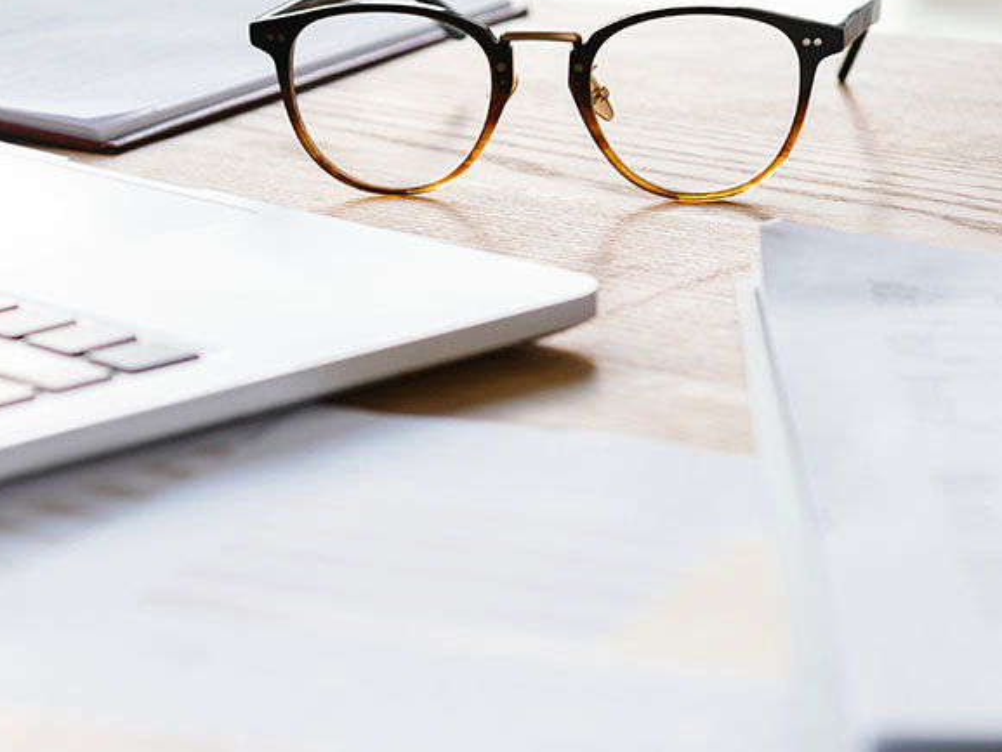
How big is the eyeglasses along its longest side?

Roughly 5.3 inches at its longest.

